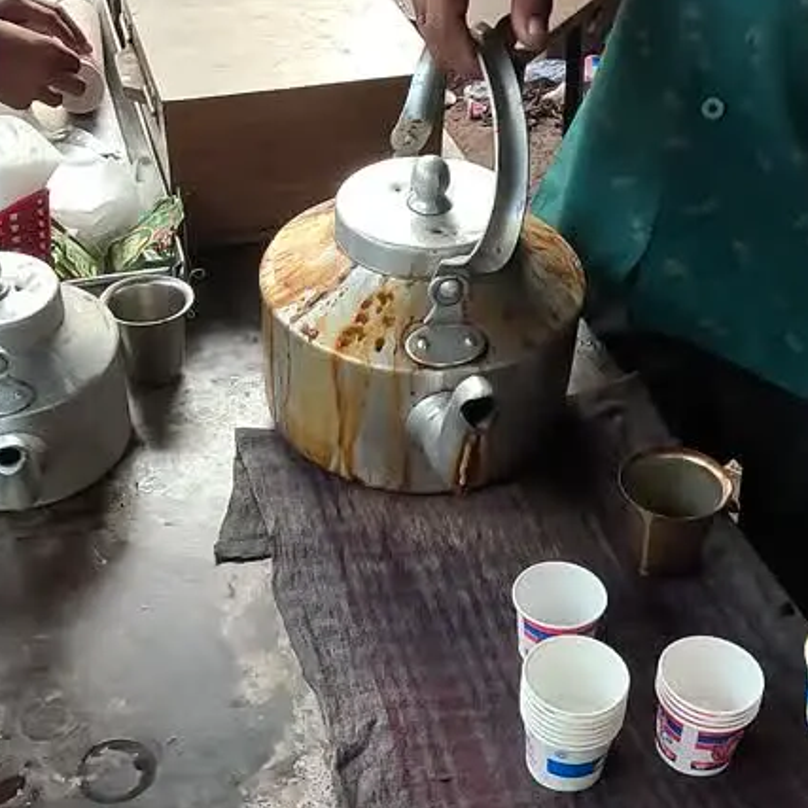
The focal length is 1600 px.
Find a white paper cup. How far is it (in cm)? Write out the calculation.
Position in the image: (570, 708)
Endpoints: (562, 790), (579, 636)
Apparent size = √((579 − 562)² + (790 − 636)²) = 155 px
True size ≈ 8.3 cm
Depth = focal length × true size / apparent size = 1600 × 8.3 / 155 = 85.7 cm
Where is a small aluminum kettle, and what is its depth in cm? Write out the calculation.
Position in the image: (422, 309)
Endpoints: (379, 483), (500, 33)
Apparent size = √((500 − 379)² + (483 − 33)²) = 466 px
True size ≈ 28.6 cm
Depth = focal length × true size / apparent size = 1600 × 28.6 / 466 = 98.2 cm
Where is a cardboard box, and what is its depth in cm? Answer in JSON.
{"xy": [267, 84], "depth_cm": 122.0}
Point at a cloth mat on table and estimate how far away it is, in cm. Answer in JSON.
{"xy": [464, 723], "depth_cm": 90.0}
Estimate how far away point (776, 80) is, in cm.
93.0
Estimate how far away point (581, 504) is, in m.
1.039
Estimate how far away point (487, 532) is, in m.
1.017
